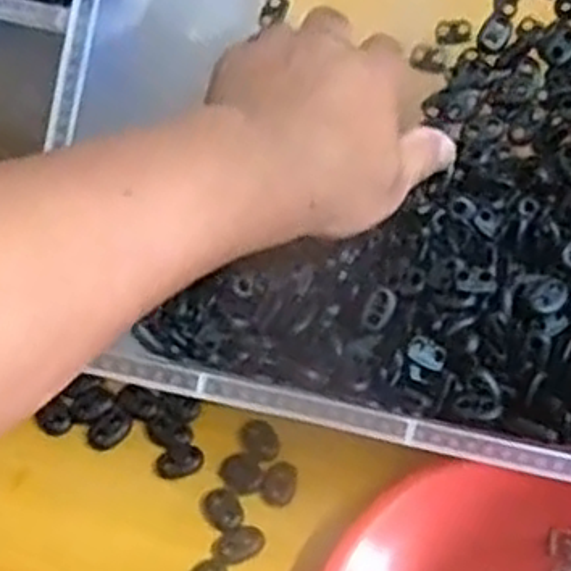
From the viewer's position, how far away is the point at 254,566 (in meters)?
0.454

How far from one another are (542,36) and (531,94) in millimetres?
30

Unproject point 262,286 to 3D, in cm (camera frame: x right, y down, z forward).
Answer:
(-1.0, 0.1, 48.2)

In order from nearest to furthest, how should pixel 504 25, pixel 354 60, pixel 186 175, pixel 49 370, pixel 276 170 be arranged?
pixel 49 370 < pixel 186 175 < pixel 276 170 < pixel 354 60 < pixel 504 25

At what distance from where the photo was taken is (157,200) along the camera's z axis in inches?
13.49

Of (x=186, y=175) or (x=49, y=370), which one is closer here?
(x=49, y=370)

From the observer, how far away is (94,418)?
1.644 feet

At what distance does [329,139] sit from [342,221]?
0.034 meters

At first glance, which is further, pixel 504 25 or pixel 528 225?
pixel 504 25

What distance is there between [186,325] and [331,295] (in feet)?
0.221

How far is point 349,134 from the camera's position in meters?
0.425

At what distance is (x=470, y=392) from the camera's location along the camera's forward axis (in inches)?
16.91

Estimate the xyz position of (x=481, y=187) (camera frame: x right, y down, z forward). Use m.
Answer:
(0.095, -0.047, 0.495)

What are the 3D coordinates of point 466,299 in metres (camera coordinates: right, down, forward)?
(0.082, 0.006, 0.455)

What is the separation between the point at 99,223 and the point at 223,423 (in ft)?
0.659

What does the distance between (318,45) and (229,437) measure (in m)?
0.184

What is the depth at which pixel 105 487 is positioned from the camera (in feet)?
1.581

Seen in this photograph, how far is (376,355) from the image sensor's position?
17.60 inches

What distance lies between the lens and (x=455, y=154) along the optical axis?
50.0cm

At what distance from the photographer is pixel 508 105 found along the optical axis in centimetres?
51.6

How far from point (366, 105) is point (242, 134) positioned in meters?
0.076

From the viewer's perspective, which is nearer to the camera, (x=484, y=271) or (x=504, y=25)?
(x=484, y=271)

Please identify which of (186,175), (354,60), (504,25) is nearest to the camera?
(186,175)
